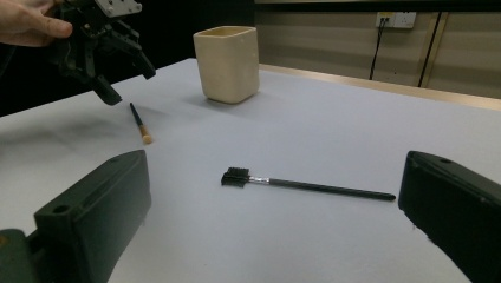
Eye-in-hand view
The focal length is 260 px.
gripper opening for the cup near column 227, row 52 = 9.6cm
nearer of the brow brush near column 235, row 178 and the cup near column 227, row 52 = the brow brush
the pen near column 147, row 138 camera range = 34.2cm
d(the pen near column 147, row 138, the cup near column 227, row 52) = 16.9cm
